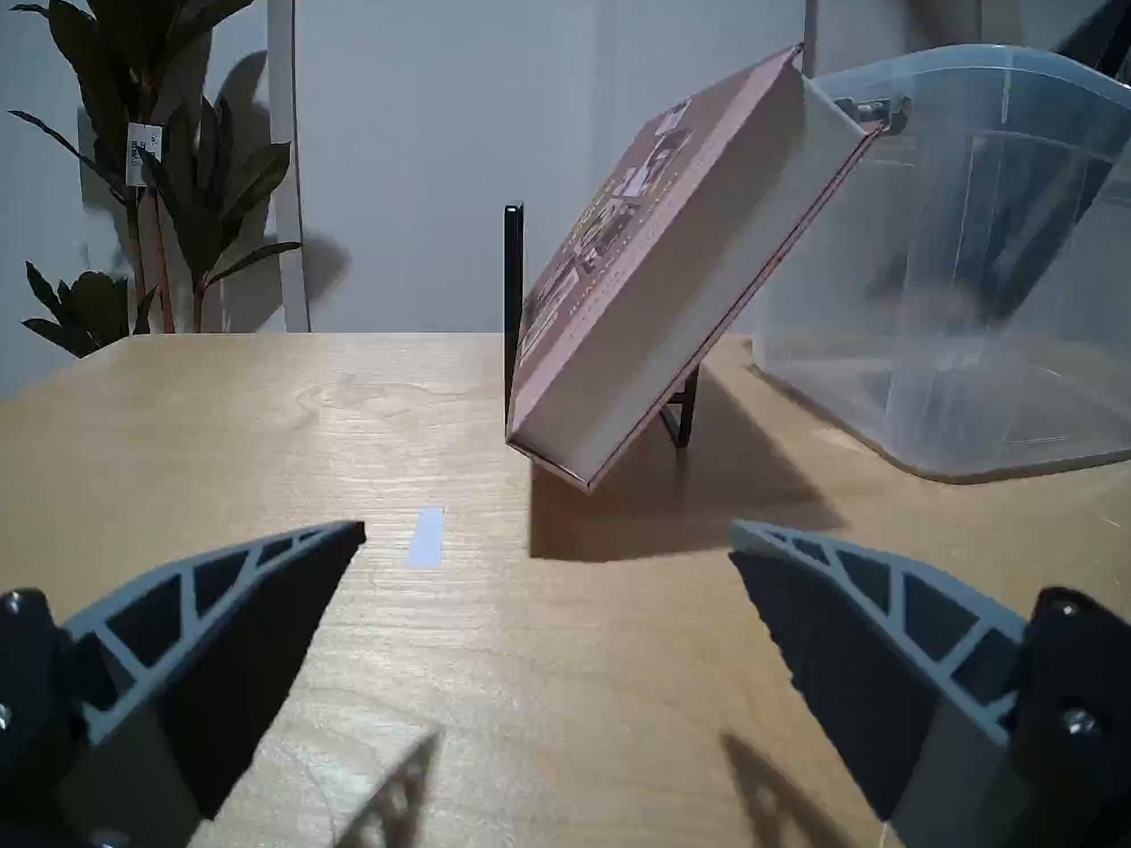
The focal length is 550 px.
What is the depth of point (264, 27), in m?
1.112
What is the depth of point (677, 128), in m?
0.280
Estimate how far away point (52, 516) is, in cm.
23.4
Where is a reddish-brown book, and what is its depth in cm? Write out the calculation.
Position in the image: (723, 180)
Edges: (514, 446), (803, 76)
Apparent span = √((803 − 514)² + (446 − 76)²) = 469 px
Physical span ≈ 16.3 cm
Depth = focal length × physical span / apparent span = 550 × 16.3 / 469 = 19.1 cm
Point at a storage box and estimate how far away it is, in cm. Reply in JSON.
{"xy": [1006, 297], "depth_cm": 25.1}
